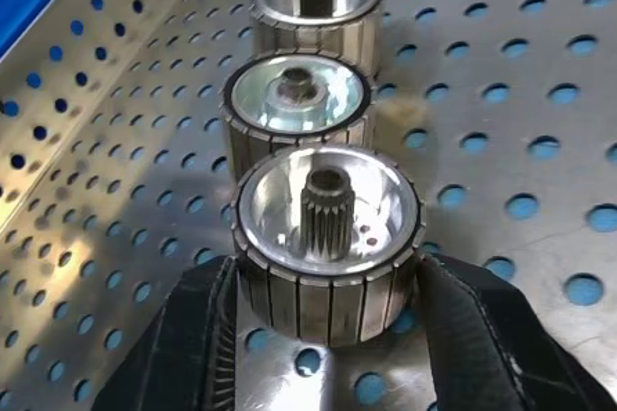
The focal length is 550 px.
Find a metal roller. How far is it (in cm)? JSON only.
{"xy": [328, 227], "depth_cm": 9.4}
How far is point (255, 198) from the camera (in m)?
0.105
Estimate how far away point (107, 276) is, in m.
0.171
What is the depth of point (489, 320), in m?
0.072
